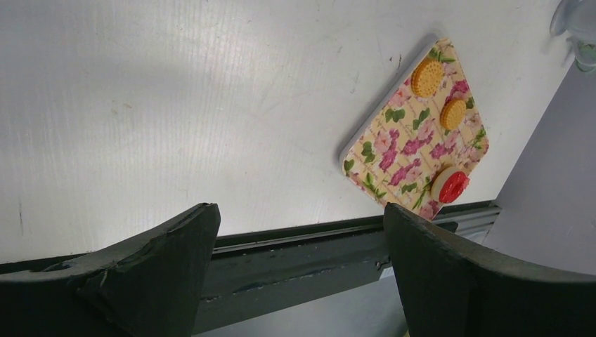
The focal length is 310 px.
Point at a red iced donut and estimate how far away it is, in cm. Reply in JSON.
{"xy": [452, 180], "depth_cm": 51.4}
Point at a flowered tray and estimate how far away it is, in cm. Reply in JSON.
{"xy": [404, 149], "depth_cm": 44.9}
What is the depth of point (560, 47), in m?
0.554
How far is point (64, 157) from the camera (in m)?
0.239
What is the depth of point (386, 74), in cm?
37.0
